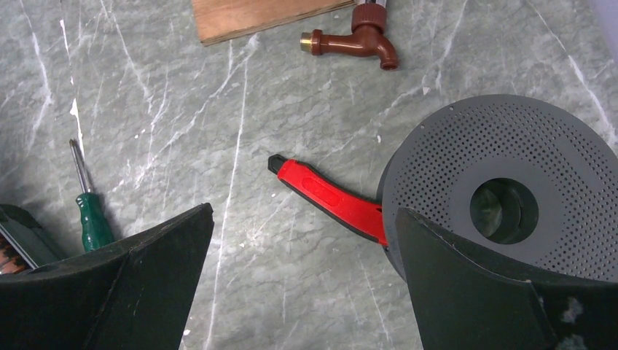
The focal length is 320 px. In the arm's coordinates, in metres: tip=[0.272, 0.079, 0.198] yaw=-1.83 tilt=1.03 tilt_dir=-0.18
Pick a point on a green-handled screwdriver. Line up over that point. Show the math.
Green-handled screwdriver: at (97, 237)
Where the gripper would land: (331, 218)
Offset right in the image ≈ -0.250 m
Offset up in the image ≈ -0.021 m
Image right, in the arm's axes = (cos(yaw), sin(yaw)) = (cos(-1.83), sin(-1.83)) = (-0.256, -0.967)
Image up, in the arm's axes = (-sin(yaw), cos(yaw)) = (0.967, -0.256)
Move = offset right × image right + offset up × image up = -0.250 × (-0.256, -0.967) + (-0.021) × (0.967, -0.256) = (0.044, 0.247) m
Goal = tip + move = (0.272, 0.079) + (0.044, 0.247) = (0.316, 0.326) m
Distance to move = √(0.044² + 0.247²) = 0.251 m
Lined up before the move (within 0.02 m)? 0.251 ≥ 0.02, so no
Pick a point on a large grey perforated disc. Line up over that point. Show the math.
Large grey perforated disc: at (496, 136)
Where the gripper would land: (331, 218)
Offset right in the image ≈ 0.144 m
Offset up in the image ≈ 0.068 m
Image right, in the arm's axes = (cos(yaw), sin(yaw)) = (cos(-1.83), sin(-1.83)) = (-0.256, -0.967)
Image up, in the arm's axes = (-sin(yaw), cos(yaw)) = (0.967, -0.256)
Move = offset right × image right + offset up × image up = 0.144 × (-0.256, -0.967) + 0.068 × (0.967, -0.256) = (0.029, -0.157) m
Goal = tip + move = (0.272, 0.079) + (0.029, -0.157) = (0.301, -0.078) m
Distance to move = √(0.029² + (-0.157)²) = 0.160 m
Lined up before the move (within 0.02 m)? 0.160 ≥ 0.02, so no
